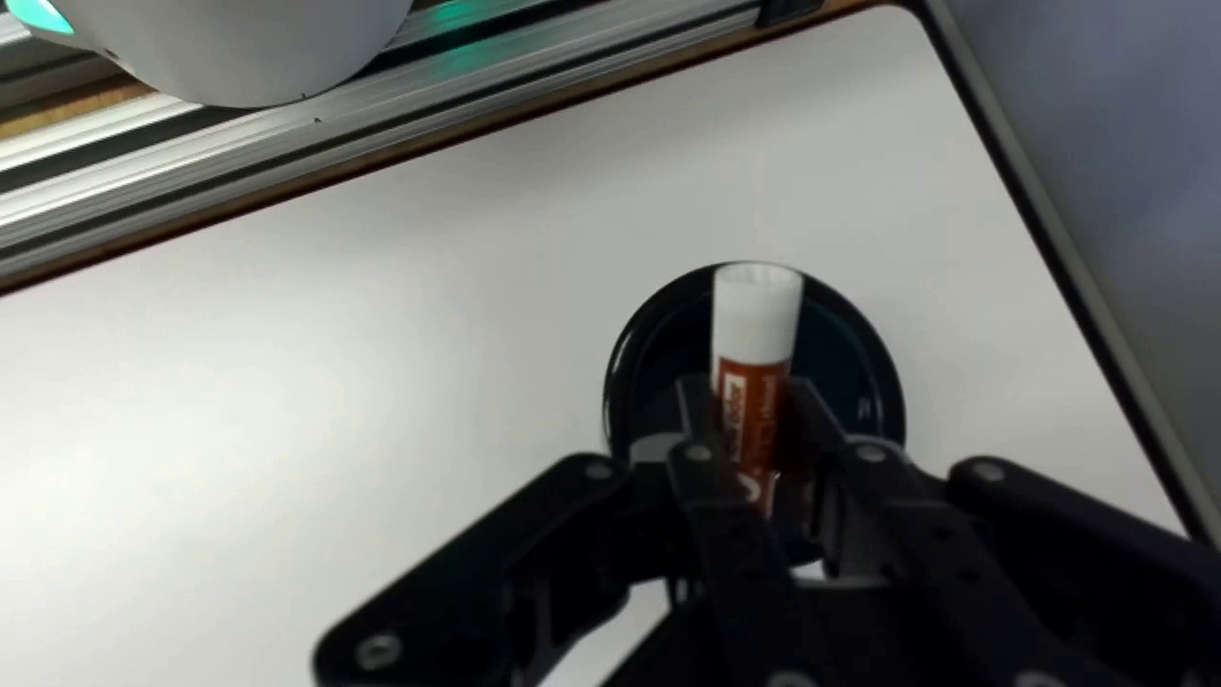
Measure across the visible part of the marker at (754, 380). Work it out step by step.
True span ≈ 4.9 cm
Opposite edges: (750, 478), (759, 262)
Apparent span = √((759 - 750)² + (478 - 262)²) = 216 px
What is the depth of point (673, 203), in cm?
34.3
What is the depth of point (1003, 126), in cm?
121.2
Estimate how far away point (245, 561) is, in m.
0.299
